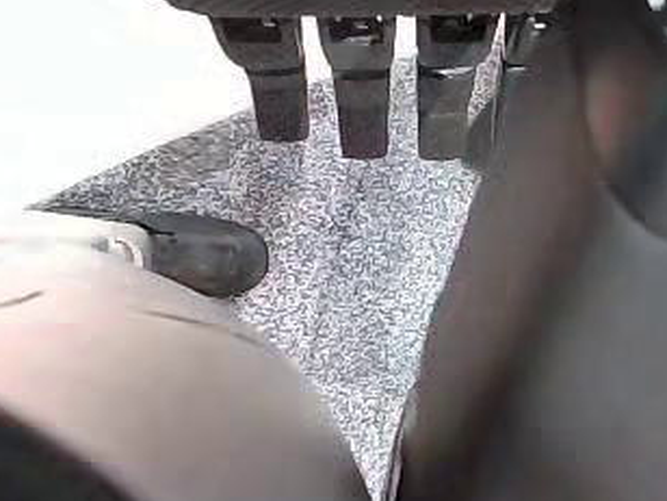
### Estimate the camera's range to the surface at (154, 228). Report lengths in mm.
~562 millimetres

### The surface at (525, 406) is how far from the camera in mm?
~70 millimetres

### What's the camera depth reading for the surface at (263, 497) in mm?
~82 millimetres

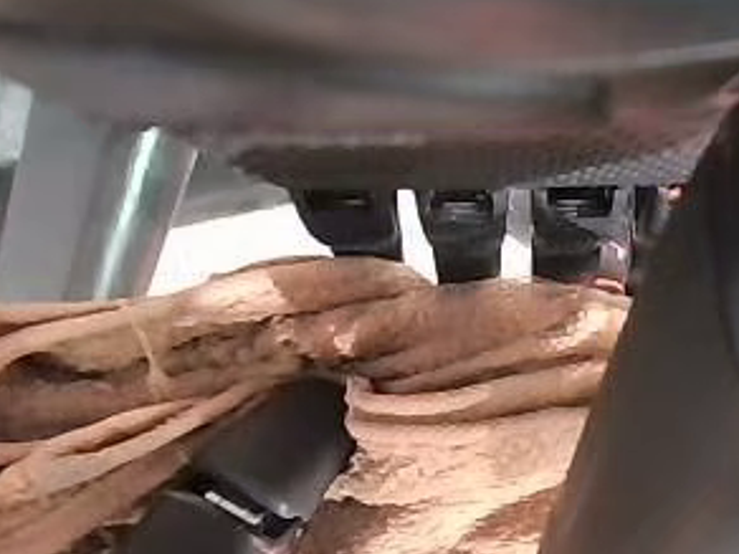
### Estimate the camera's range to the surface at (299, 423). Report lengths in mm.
~125 millimetres

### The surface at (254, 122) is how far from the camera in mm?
~71 millimetres

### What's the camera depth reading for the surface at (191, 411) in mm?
~128 millimetres

